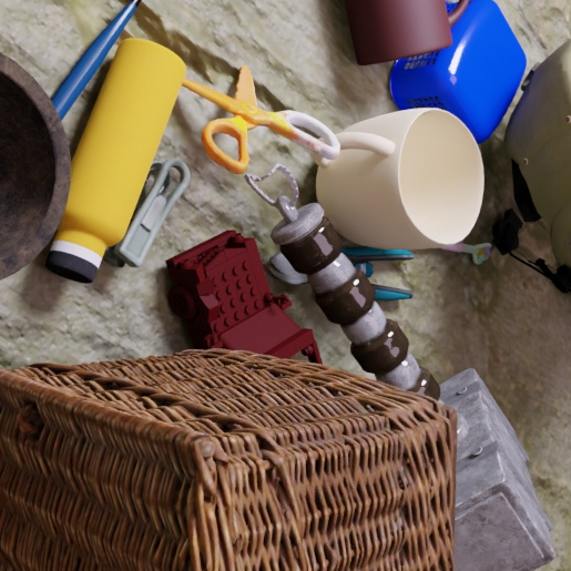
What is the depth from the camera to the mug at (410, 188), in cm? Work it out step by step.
Edges: (315, 179), (485, 179)
Real size across the view ≈ 12.1 cm
Apparent size = 485 − 315 = 170 px
Focal length ≈ 1020 px
Depth = focal length × real size ÷ apparent size = 1020 × 12.1 ÷ 170 = 72.6 cm
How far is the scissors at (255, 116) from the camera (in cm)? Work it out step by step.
Edges: (201, 138), (338, 138)
Real size across the view ≈ 8.8 cm
Apparent size = 338 − 201 = 137 px
Depth = focal length × real size ÷ apparent size = 1020 × 8.8 ÷ 137 = 65.5 cm
